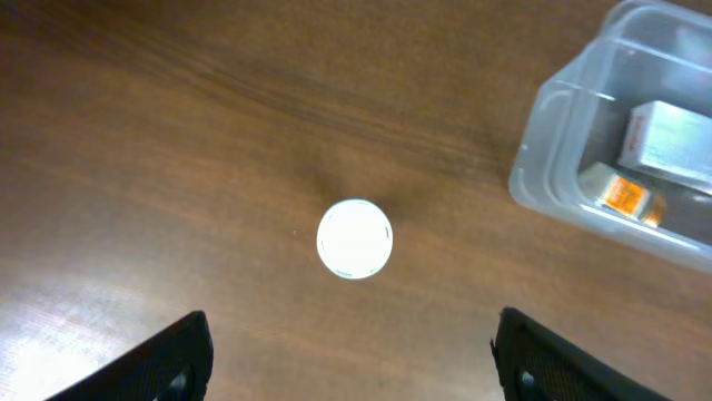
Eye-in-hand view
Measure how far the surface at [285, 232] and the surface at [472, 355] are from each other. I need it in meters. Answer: approx 0.185 m
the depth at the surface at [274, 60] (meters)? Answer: About 0.306 m.
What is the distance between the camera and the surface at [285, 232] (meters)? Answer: About 0.299 m from the camera.
